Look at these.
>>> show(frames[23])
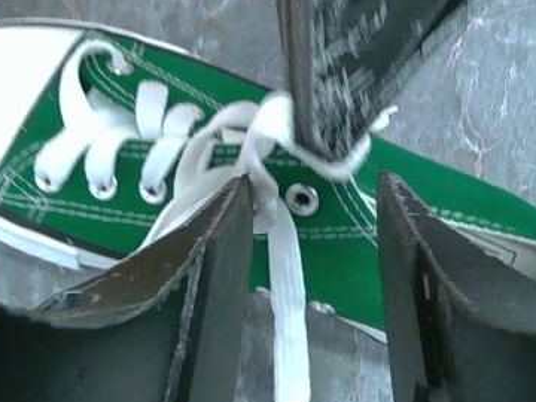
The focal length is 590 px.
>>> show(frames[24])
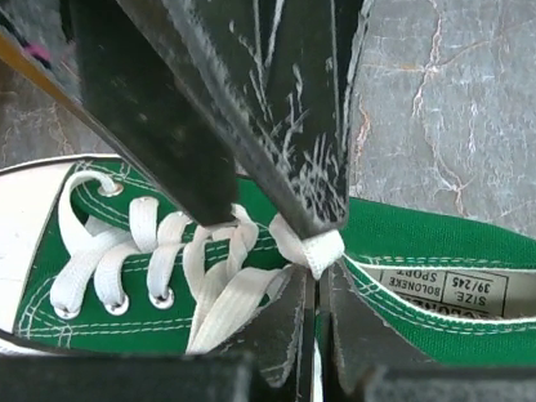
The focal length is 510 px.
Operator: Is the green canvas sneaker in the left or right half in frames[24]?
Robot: left
